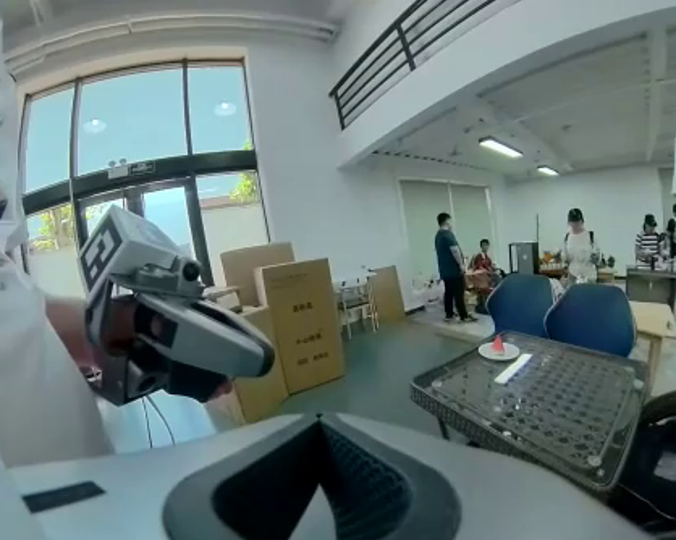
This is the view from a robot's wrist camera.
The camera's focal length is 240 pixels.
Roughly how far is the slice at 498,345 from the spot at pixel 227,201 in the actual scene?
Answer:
3.49 m
